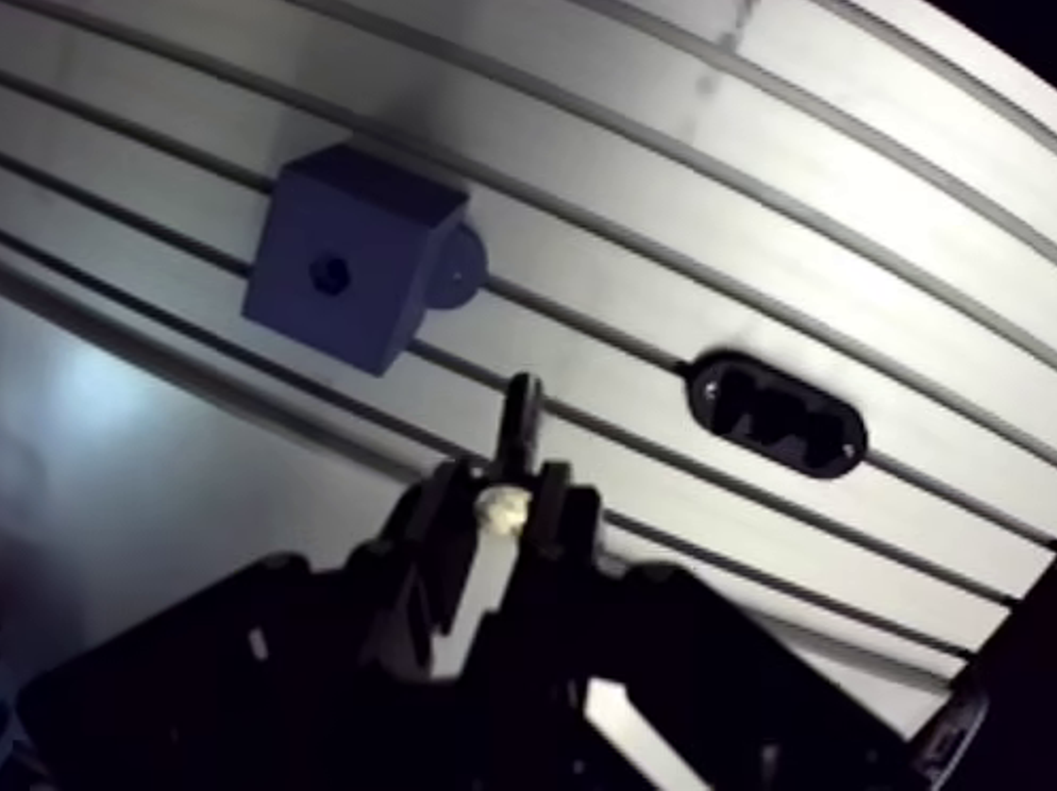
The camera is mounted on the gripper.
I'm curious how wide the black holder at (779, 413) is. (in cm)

~4.4 cm.

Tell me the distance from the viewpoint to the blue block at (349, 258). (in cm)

~33.4 cm.

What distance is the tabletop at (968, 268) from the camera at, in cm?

~39.8 cm.

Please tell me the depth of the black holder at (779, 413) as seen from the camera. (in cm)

~41.9 cm.

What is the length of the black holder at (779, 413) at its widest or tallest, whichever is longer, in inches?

~4.2 in.

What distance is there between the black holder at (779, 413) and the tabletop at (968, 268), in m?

~0.126 m.

